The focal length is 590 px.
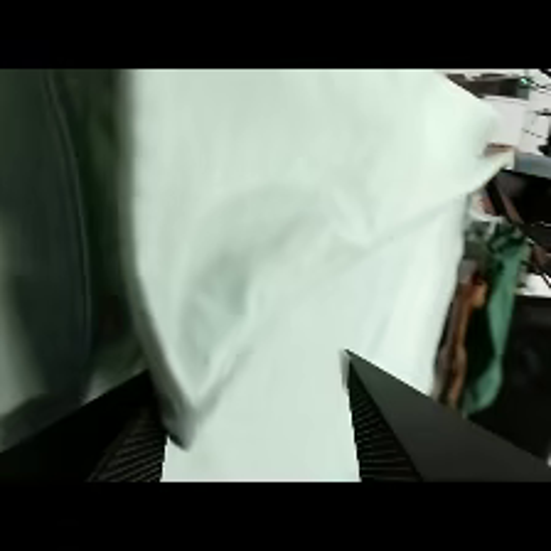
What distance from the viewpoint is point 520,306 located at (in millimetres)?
1754

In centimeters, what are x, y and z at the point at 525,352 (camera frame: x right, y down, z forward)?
(78.8, 20.0, 173.3)

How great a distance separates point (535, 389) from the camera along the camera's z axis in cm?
170.7

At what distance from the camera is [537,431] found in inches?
66.87

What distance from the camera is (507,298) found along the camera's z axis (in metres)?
1.01

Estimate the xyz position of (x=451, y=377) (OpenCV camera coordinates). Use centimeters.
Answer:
(32.9, 15.7, 99.6)

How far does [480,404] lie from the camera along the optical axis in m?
1.05

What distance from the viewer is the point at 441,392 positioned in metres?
1.00

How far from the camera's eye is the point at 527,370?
5.656 feet

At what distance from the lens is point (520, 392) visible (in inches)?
68.29

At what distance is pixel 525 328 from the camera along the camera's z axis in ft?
5.71
